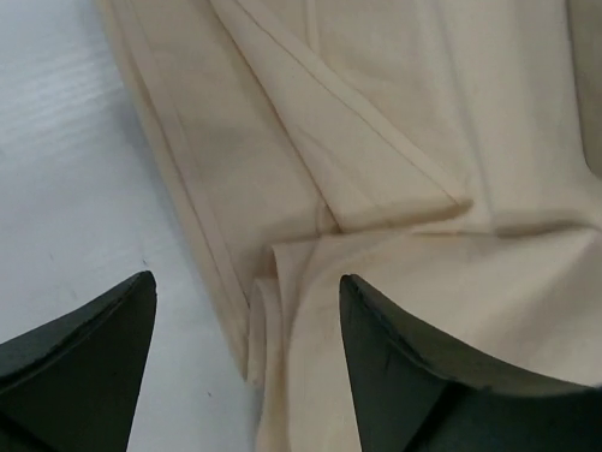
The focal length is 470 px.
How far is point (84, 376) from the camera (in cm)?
9.2
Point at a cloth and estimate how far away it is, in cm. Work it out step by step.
Pixel: (356, 102)
Edges: (187, 237), (574, 105)
Span in pixels = √((574 − 187)² + (237 − 105)²) = 409 px
True span ≈ 22.6 cm
Depth = focal length × true span / span in pixels = 470 × 22.6 / 409 = 26.0 cm
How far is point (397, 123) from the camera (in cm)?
24.4
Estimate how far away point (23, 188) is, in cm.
21.8
